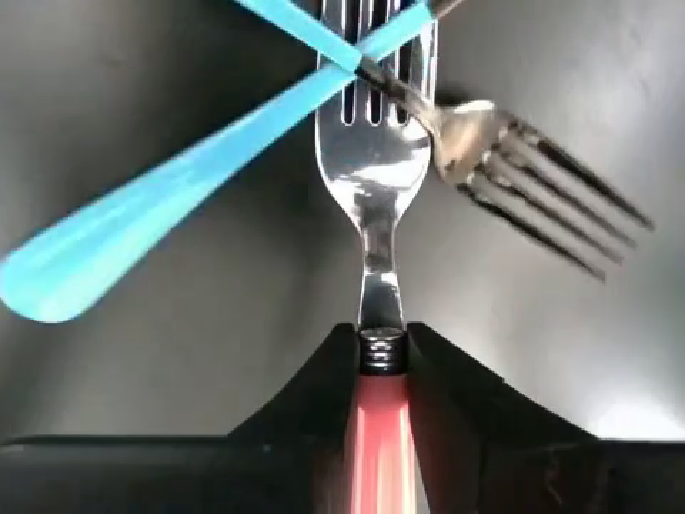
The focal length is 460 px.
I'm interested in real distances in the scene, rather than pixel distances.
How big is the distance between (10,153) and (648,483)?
0.116 meters

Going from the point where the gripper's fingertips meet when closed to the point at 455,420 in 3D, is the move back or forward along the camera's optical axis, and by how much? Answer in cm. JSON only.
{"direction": "back", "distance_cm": 4.0}

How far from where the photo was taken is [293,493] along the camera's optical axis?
36 mm

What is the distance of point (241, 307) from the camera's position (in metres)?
0.129

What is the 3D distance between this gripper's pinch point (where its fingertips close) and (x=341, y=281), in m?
0.029

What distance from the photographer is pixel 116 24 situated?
8.8 centimetres

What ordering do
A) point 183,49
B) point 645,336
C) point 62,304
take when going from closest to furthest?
point 183,49, point 62,304, point 645,336

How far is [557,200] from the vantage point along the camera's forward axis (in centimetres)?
14.0

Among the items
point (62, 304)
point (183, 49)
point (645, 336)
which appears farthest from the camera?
point (645, 336)

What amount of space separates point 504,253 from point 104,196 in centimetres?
11.4

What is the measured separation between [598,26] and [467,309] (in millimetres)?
87

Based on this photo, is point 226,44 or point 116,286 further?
point 116,286

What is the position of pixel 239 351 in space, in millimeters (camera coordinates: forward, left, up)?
(137, 31, -28)

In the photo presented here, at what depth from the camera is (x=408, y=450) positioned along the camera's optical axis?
3.68 inches

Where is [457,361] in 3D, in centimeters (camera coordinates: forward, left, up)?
(8.3, -2.0, -1.9)

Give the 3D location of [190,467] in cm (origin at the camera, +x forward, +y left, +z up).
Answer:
(3.5, 1.2, -1.6)

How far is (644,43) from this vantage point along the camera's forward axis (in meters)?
0.121

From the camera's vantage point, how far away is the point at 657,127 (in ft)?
0.450

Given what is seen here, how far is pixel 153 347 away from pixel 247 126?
69mm

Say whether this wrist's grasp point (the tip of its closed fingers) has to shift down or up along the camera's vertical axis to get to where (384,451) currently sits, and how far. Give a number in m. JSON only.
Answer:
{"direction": "down", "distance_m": 0.018}

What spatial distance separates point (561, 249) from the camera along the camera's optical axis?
152 mm

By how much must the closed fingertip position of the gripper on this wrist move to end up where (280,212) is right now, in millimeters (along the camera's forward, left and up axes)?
(7, 24, 32)

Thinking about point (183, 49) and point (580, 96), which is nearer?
point (183, 49)

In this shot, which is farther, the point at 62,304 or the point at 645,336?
the point at 645,336

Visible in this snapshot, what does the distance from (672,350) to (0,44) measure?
0.246 meters

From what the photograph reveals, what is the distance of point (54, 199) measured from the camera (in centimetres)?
10.1

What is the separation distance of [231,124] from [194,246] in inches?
1.28
